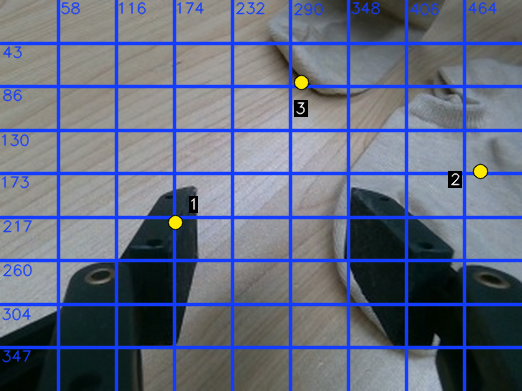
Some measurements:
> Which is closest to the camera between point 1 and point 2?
point 1
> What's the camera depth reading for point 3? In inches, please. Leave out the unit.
7.7
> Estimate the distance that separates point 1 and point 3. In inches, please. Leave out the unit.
5.6
